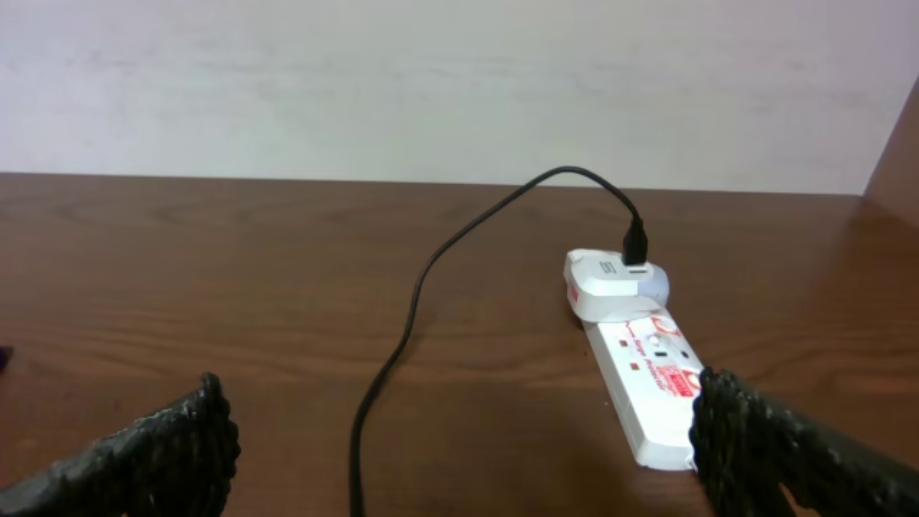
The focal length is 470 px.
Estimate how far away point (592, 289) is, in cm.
33.2
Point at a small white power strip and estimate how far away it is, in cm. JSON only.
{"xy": [618, 293], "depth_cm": 32.9}
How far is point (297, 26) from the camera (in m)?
0.52
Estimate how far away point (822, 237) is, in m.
0.50
